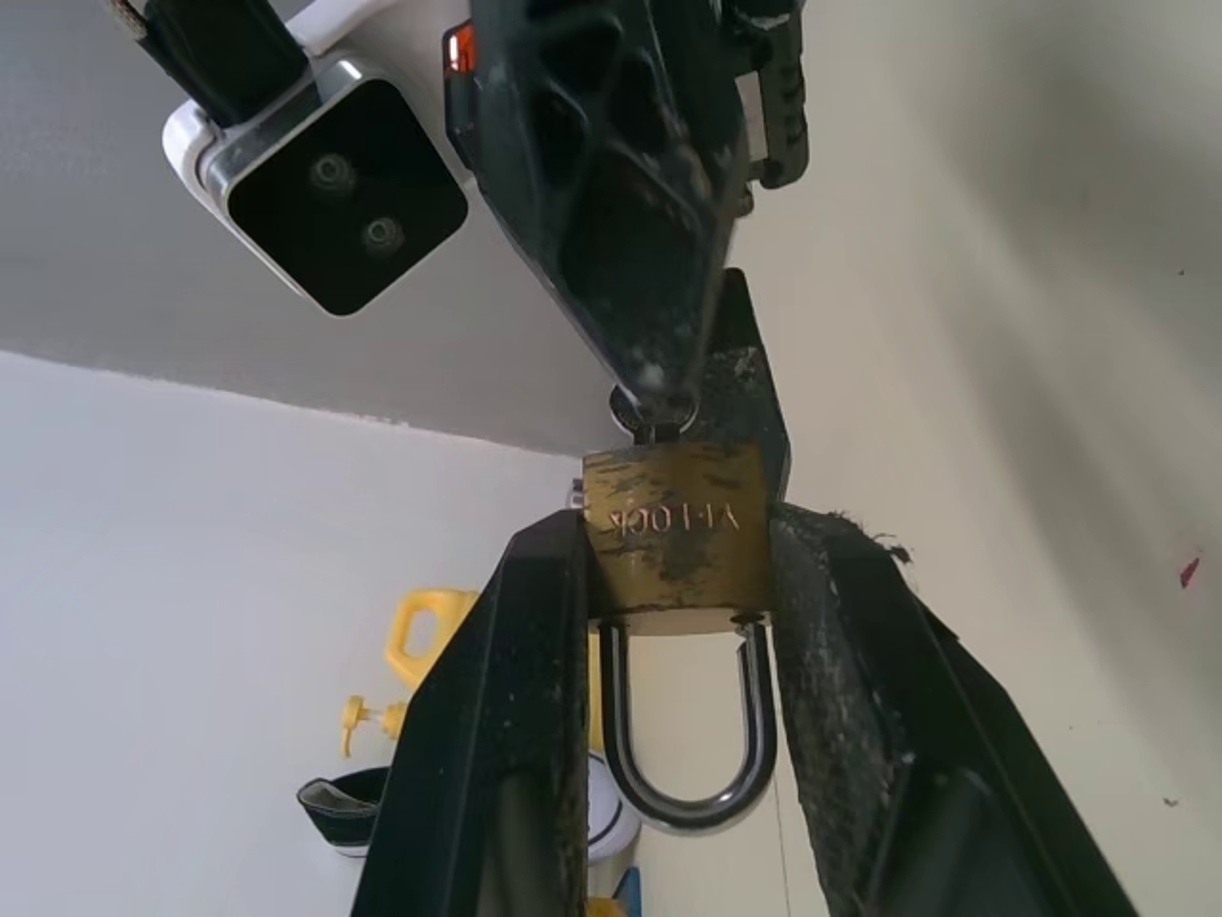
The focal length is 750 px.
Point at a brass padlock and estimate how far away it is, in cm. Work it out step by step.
Location: (678, 530)
Edges: (677, 444), (677, 608)
Span in pixels = 608 − 444 = 164 px
True span ≈ 2.1 cm
Depth = focal length × true span ÷ span in pixels = 750 × 2.1 ÷ 164 = 9.6 cm
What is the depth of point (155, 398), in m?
0.819
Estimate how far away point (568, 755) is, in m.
0.062
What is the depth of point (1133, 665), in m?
0.164
